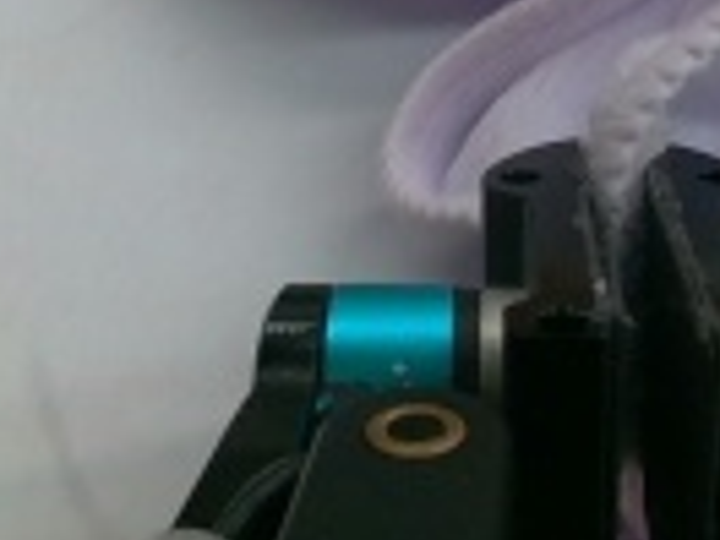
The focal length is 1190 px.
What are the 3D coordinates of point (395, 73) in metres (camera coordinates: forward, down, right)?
(0.163, -0.027, 0.005)

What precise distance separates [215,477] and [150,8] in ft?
0.33

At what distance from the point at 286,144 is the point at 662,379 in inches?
3.07

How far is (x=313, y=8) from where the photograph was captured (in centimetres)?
16.8

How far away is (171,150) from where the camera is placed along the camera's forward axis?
149mm

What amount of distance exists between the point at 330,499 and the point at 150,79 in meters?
0.10

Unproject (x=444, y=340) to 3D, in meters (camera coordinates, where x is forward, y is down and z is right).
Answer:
(0.083, 0.005, 0.006)

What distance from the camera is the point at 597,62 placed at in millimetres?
142

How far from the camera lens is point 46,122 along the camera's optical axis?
0.489ft

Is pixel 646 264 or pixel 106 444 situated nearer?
pixel 646 264

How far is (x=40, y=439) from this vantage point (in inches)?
4.88

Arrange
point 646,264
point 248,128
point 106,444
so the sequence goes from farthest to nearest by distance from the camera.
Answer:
1. point 248,128
2. point 106,444
3. point 646,264

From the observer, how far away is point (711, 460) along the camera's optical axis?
0.08 meters

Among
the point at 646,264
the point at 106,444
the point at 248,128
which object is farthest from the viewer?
the point at 248,128

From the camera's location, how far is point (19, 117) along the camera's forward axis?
0.15 meters

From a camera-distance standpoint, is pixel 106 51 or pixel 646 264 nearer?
pixel 646 264

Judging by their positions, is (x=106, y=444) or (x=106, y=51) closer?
(x=106, y=444)

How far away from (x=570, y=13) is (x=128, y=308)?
0.204 ft

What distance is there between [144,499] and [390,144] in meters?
0.05

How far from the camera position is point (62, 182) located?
14.4cm

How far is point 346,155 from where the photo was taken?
0.500ft

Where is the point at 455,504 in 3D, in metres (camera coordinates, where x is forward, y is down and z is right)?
(0.065, 0.013, 0.005)
